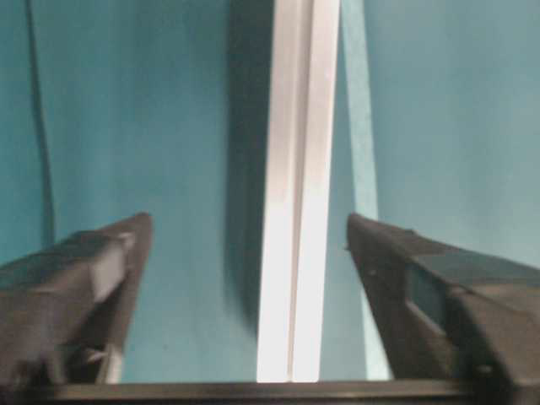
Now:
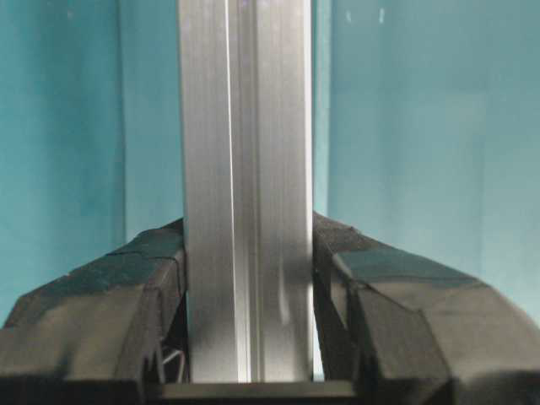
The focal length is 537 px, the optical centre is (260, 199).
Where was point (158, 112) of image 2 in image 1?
[93, 141]
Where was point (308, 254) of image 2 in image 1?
moved
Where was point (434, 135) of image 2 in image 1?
[537, 135]
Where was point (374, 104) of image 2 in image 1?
[432, 94]
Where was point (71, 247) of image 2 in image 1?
out of view
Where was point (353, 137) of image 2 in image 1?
[403, 152]
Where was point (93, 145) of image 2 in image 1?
[0, 200]
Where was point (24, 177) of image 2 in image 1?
out of view
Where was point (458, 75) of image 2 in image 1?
out of view
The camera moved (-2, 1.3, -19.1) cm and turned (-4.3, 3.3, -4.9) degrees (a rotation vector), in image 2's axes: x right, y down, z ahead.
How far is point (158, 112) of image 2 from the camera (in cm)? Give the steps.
Same point in image 1: (93, 141)
Lens distortion: small
With the camera's turn undone = (93, 141) rotated by (4.3, -3.3, 4.9) degrees = (64, 82)
Disparity in x = 64 − 158 = -94 px
Pixels from centre = 64 − 260 = -196 px
Depth = (focal length × move right − pixels from centre × move ahead) / disparity = (537 × (-2) − (-196) × (-19.1)) / (-94) = (-1074 − 3743.6) / (-94) = -4817.6 / (-94) = 51.3 cm
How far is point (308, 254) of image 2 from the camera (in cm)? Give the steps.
Same point in image 1: it moved, so can't triangulate
Depth ≈ 12.4 cm
